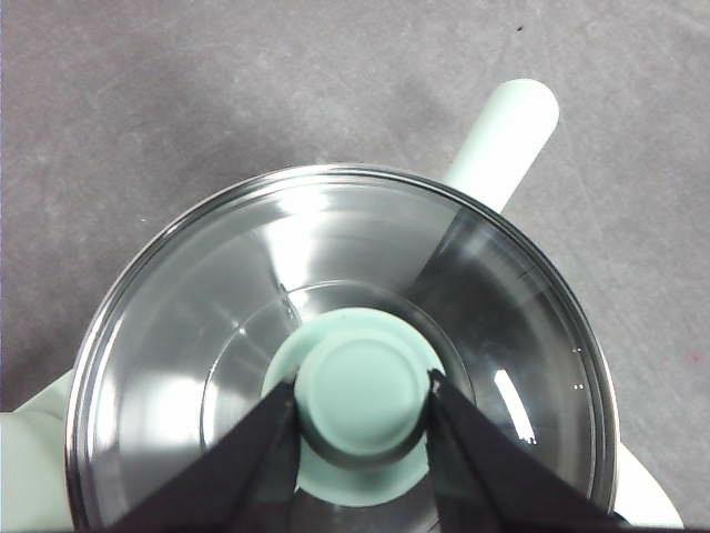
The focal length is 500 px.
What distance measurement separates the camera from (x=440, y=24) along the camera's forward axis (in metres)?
0.373

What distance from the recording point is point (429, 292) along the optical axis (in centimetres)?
19.1

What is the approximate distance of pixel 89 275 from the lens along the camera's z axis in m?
0.298

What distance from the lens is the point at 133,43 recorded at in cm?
34.8

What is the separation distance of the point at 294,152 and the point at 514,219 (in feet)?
0.496

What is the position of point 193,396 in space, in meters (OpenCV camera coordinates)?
(-0.059, 0.045, 0.175)

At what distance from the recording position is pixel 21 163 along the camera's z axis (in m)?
0.317

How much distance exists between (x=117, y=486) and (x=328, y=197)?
4.37 inches

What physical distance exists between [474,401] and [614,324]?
0.592ft

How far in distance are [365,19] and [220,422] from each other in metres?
0.307

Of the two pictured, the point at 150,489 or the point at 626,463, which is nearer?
the point at 150,489

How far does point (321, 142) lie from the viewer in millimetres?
336

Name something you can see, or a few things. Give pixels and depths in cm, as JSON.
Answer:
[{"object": "lid", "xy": [199, 366], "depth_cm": 17.7}]

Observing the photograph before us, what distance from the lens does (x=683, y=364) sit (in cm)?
31.1

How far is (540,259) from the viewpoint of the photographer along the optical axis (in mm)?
172

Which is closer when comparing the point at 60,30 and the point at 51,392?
the point at 51,392

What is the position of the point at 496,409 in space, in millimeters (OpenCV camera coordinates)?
(47, 50, 178)

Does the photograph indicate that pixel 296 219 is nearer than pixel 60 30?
Yes
